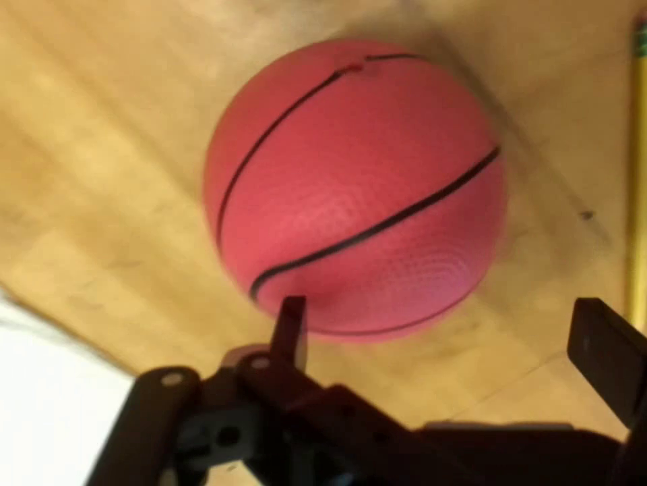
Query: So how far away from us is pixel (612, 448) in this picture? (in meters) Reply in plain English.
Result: Pixel (612, 448) appears at a camera distance of 0.088 m.
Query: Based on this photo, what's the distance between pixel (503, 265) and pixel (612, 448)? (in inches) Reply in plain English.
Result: Between pixel (503, 265) and pixel (612, 448), the distance is 7.6 in.
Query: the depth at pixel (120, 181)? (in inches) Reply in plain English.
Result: Looking through the camera, pixel (120, 181) is about 10.8 in away.
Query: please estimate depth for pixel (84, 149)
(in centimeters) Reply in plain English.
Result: Pixel (84, 149) lies at roughly 26.9 cm from the camera.
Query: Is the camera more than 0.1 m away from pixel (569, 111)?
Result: yes
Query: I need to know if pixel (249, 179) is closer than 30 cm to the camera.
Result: yes
